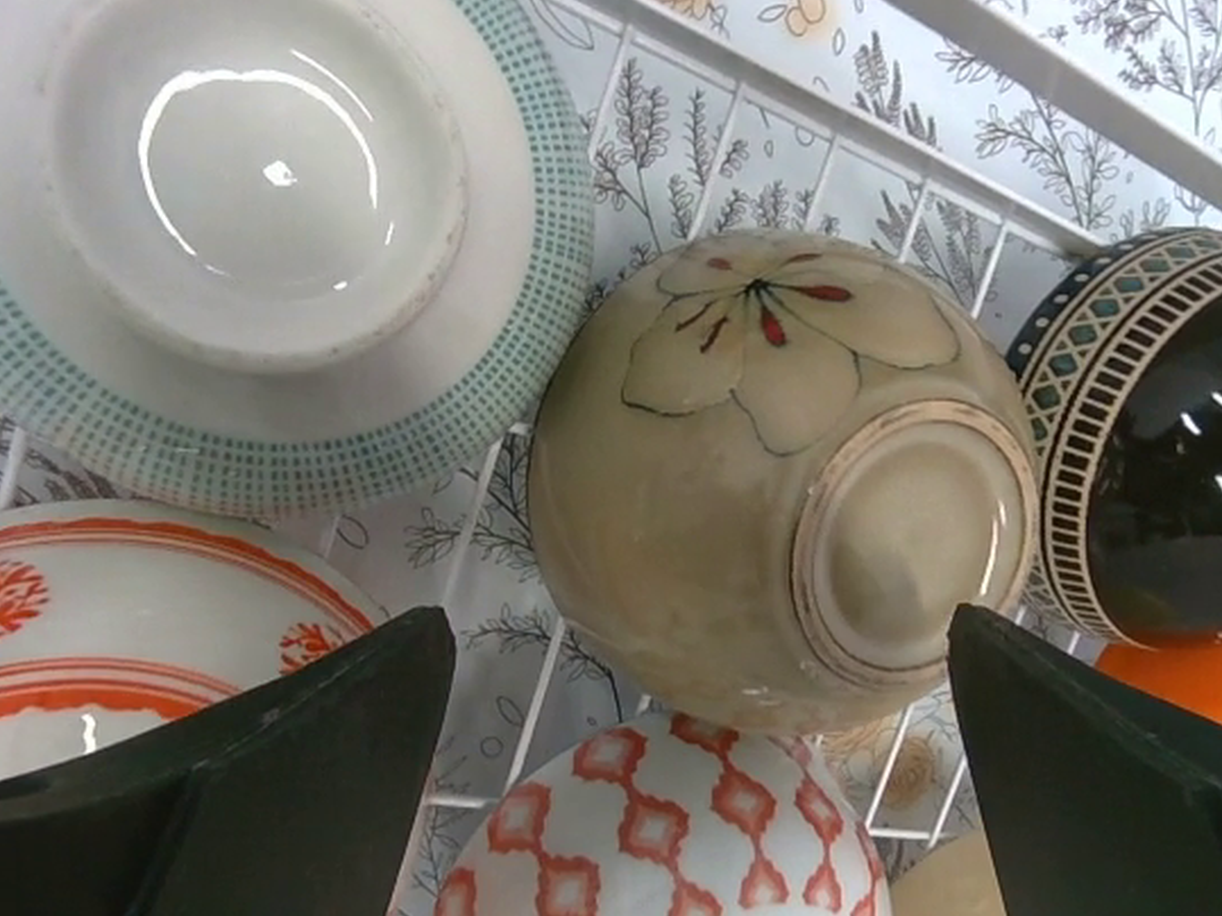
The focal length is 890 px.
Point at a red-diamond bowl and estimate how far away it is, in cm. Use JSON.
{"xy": [660, 908], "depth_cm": 16.9}
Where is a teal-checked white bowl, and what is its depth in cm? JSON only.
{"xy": [252, 205], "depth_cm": 10.7}
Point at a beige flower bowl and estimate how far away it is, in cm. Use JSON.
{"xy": [774, 477], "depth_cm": 15.1}
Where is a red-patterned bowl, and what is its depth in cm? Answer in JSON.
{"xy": [116, 624], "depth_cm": 13.2}
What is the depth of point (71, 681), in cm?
12.6
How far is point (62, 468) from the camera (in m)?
0.19
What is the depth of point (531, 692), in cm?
24.8
